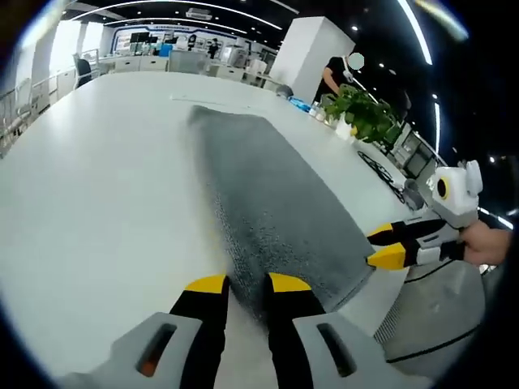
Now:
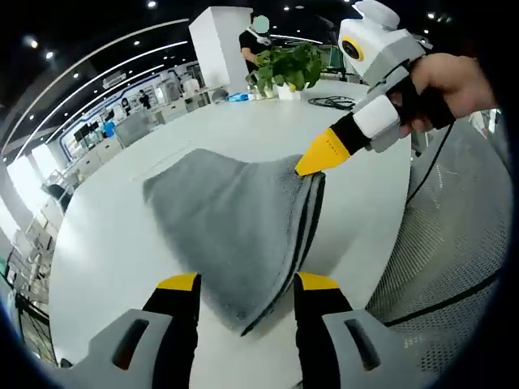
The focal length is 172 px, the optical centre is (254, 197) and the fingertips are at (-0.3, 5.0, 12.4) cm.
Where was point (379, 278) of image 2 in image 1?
[371, 335]
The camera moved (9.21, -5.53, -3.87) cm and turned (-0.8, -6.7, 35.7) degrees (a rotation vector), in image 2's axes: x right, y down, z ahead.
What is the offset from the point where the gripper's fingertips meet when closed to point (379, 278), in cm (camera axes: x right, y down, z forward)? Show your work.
Same point in image 1: (371, 335)
Lens distortion: too large to triangulate
Estimated depth ≈ 13.4 cm
Right of the camera ≈ 13.6 cm
Down from the camera ≈ 8.8 cm
From the fingertips = (right, down, depth) − fingertips = (13.6, 8.8, 13.4) − (-0.3, 5.0, 12.4) = (13.9, 3.8, 1.0) cm
Would the fingertips close on that exact spot? no
